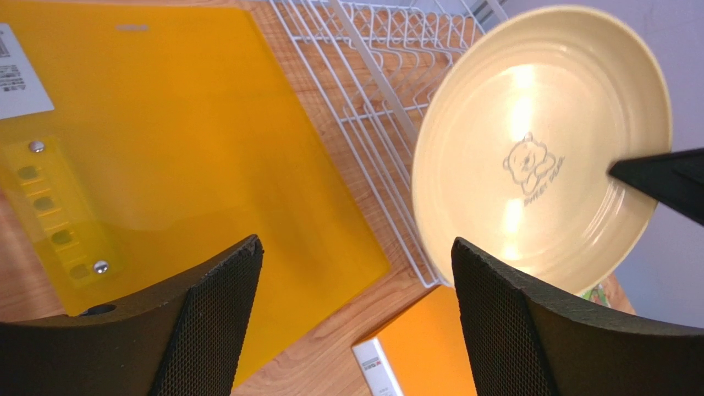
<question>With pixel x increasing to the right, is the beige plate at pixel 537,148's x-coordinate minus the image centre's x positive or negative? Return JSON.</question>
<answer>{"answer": "positive"}</answer>
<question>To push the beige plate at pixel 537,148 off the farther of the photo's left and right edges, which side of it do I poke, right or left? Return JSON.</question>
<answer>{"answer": "right"}</answer>
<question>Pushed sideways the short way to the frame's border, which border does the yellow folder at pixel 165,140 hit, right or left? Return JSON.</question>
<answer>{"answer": "left"}</answer>
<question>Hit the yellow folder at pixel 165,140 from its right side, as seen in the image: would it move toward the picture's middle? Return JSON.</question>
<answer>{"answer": "no"}</answer>
